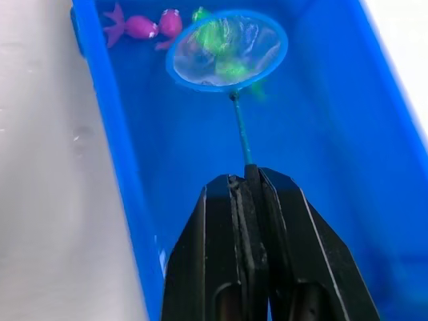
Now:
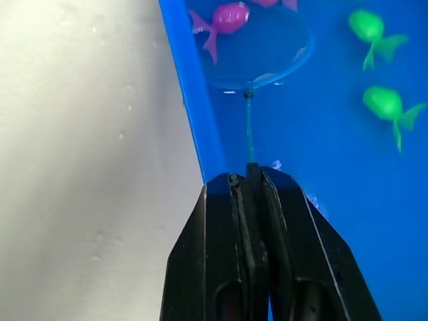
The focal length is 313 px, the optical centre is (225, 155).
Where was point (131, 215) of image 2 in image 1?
[13, 224]
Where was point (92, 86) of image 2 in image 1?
out of view
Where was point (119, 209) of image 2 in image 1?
out of view
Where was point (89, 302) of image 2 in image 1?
out of view
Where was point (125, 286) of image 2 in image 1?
[9, 300]
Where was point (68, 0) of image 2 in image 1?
out of view
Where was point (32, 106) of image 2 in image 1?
out of view
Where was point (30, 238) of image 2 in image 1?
out of view
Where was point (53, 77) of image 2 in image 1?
out of view
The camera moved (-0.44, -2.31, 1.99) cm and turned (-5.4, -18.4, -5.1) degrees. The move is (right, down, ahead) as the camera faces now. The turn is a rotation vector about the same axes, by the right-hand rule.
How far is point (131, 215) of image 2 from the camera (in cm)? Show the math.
Same point in image 1: (13, 224)
Lens distortion: small
With the camera's turn undone = (13, 224) rotated by (5.4, 18.4, 5.1) degrees = (135, 174)
Disparity in y = 174 - 215 = -41 px
Pixels from centre = 174 - 155 = 19 px
Depth = (focal length * move down - pixels from centre * move ahead) / disparity = (313 * (-2.31) - 19 * 1.99) / (-41) = (-723.03 - 37.81) / (-41) = -760.84 / (-41) = 18.6 cm
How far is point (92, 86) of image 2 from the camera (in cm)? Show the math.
Same point in image 1: out of view, so can't triangulate
Estimated depth: about 20.1 cm
